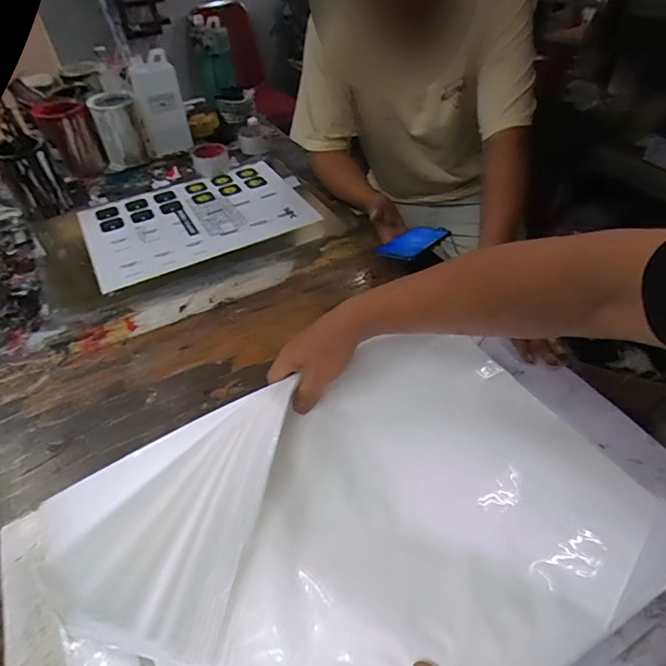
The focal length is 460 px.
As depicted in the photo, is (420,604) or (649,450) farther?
(649,450)

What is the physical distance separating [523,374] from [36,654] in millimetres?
600

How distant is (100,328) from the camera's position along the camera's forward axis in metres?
0.71

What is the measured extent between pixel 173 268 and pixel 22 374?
11.34 inches

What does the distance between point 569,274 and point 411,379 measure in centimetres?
22.7

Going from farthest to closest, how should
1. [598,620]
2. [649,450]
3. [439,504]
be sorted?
1. [649,450]
2. [439,504]
3. [598,620]

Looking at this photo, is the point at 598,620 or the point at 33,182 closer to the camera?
the point at 598,620

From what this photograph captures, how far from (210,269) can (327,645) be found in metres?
0.62

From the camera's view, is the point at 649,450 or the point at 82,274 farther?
the point at 82,274

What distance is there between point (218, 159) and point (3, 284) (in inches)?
19.46

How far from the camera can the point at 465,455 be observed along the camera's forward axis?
0.45 meters

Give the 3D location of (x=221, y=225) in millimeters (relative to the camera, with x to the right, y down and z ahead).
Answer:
(-220, -212, 901)

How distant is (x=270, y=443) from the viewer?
441 mm

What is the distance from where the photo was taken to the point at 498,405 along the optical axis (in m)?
0.49

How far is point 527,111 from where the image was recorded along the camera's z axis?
73.0 cm

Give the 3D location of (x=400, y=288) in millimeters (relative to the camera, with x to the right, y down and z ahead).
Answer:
(59, -39, 398)

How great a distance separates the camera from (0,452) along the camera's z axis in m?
0.57

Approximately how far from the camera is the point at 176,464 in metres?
0.40

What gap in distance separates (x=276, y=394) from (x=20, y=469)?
0.35 meters

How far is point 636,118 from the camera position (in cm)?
106.5

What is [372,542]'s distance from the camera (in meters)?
0.40

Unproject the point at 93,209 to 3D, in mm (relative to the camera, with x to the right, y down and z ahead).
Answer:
(-499, -258, 955)

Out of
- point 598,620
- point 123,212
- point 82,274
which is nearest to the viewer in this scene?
point 598,620
